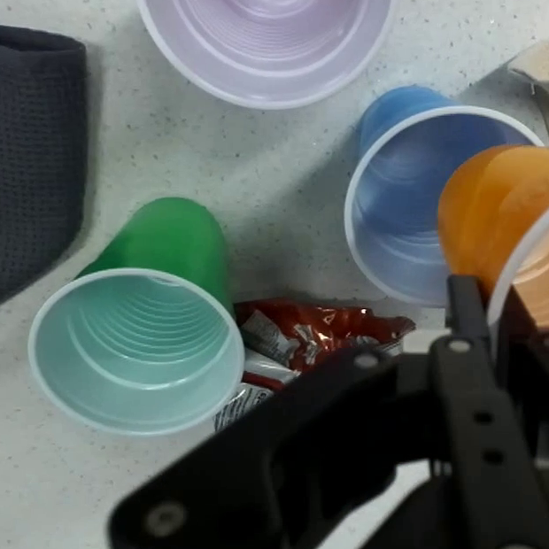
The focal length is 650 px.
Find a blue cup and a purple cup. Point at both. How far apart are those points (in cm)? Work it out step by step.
Blue cup: at (437, 135), depth: about 35.0 cm
Purple cup: at (265, 6), depth: about 33.4 cm
Offset across the image: about 11.1 cm
Depth offset = 35.0 - 33.4 = 1.6 cm
Total distance = sqrt(offset across the image^2 + depth offset^2) = sqrt(11.1^2 + 1.6^2) = 11.2 cm
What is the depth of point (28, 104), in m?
0.31
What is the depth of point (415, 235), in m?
0.33
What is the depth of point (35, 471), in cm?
46.8
